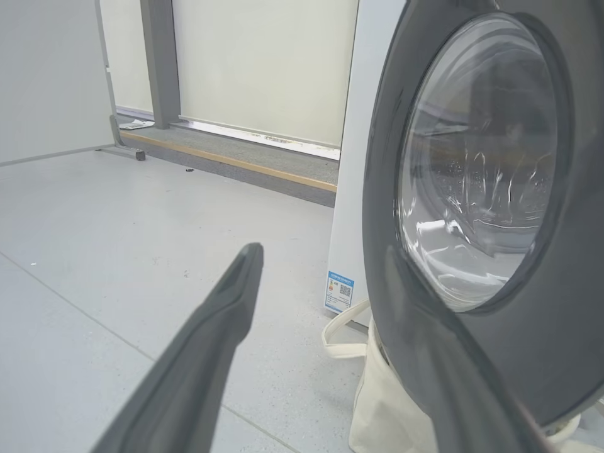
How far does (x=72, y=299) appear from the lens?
82.3 cm

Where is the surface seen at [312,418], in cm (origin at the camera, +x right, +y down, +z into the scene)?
(1.9, 35.0, 57.5)

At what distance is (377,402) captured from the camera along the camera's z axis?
0.44 metres

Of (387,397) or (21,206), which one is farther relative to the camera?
(21,206)

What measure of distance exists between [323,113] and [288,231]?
2.441 ft

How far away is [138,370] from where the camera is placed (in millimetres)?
639

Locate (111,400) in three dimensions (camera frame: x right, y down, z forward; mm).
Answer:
(-345, 315, 593)

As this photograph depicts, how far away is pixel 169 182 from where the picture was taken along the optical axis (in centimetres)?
158.6

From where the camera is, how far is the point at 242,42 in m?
1.67

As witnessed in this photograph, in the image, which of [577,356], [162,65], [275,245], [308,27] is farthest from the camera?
[162,65]

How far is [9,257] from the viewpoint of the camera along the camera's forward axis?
96.7 cm

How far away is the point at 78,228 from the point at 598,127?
1.36 m

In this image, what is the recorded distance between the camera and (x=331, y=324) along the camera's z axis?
583 millimetres

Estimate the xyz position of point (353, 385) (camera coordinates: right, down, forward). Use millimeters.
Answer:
(103, 322, 630)

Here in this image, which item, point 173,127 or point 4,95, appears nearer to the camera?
point 4,95

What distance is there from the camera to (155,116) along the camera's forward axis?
2044mm

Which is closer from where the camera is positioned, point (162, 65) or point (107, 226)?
point (107, 226)

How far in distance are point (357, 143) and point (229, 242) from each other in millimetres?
673

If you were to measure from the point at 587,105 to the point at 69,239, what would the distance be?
129.5 cm

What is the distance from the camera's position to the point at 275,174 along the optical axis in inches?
61.74

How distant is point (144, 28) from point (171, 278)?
1620mm

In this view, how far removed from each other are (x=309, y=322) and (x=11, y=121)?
1586 millimetres

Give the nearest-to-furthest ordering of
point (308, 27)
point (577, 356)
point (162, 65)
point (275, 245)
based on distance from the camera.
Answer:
point (577, 356), point (275, 245), point (308, 27), point (162, 65)
